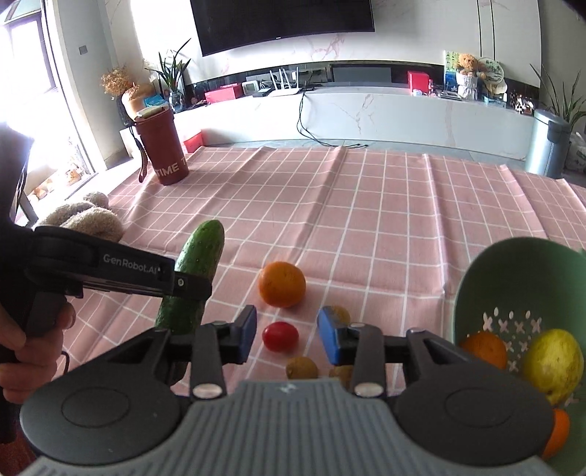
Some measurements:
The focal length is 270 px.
[request] Does the camera see the point at (428,256) from a shorter distance than the point at (390,130)? Format: JSON
[reply] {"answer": true}
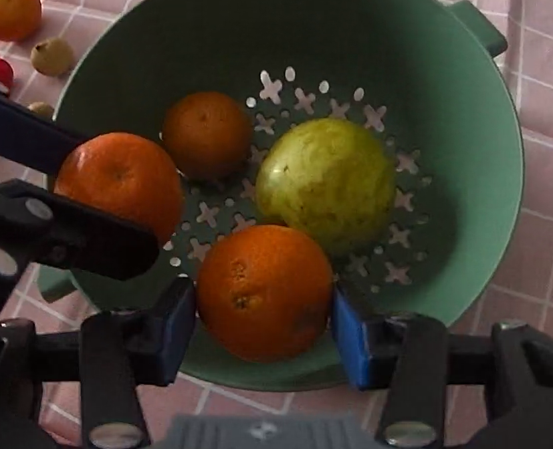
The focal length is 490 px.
[request] Does the camera see the point at (295,65) from a shorter distance than the point at (210,1)? Format: JSON
[reply] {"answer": false}
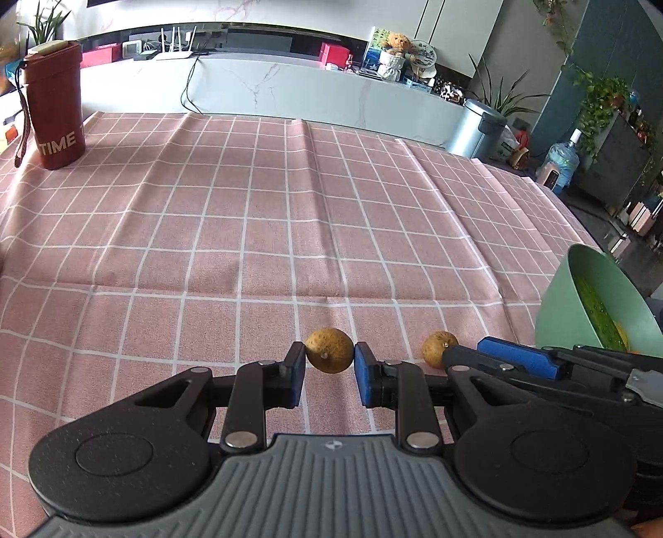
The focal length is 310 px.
[request] Does the camera see the point at (460,150) from a shorter distance than the point at (260,274)? Format: JSON
[reply] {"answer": false}
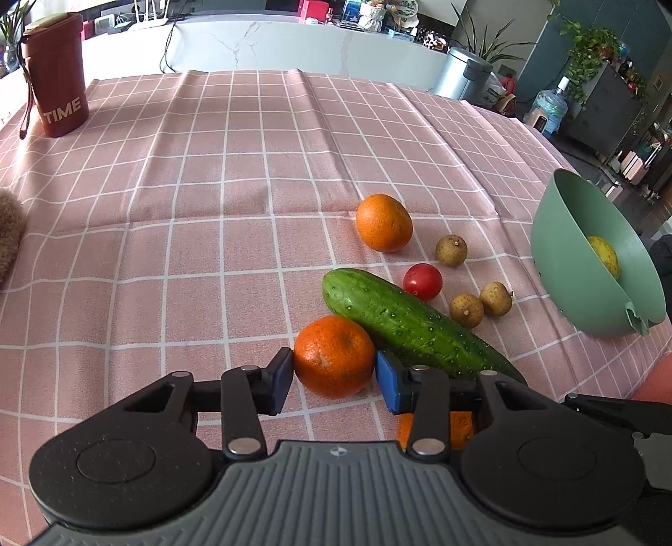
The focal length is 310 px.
[request] Does the camera see the point at (300,397) from a shorter distance than the point at (436,245)? Format: JSON
[reply] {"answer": true}
